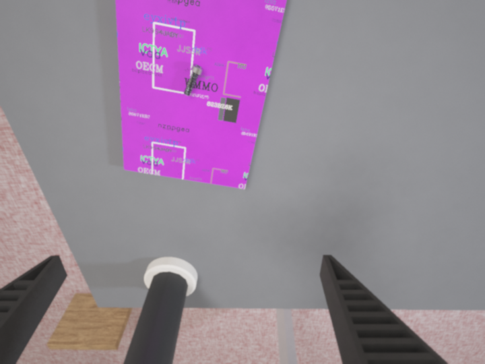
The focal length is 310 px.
[request] Exercise: find the lateral displacement from the fingertips to the spot at [345, 249]. Give it in millimetres. Reply in plain English.
[reply] Centering the tool tip on the spot at [345, 249] calls for a sideways translation of 187 millimetres to the right.
[request] The spot at [311, 19]: lateral and vertical shift needed to align the TCP? Give it in millimetres. Reply in plain English.
[reply] To center the spot at [311, 19] on the tool axis, the gripper moves 90 millimetres to the right and 70 millimetres up.
[request] Lateral shift needed to align the end effector with the spot at [315, 73]? Give it in millimetres. Reply in plain English.
[reply] With respect to the gripper tips, the lateral displacement of the spot at [315, 73] is 101 millimetres to the right.
[request] Does the hand's line of travel pass the bolt at a distance of 20 millimetres or less?
[reply] no
[request] the book less than 600 millimetres from the end effector fingertips
[reply] yes
[request] How far in front of the end effector tip, along its axis, is the spot at [345, 249]? Give it in millimetres. Reply in plain English.
[reply] The remaining forward travel before the fingers are even with the spot at [345, 249] is 291 millimetres.
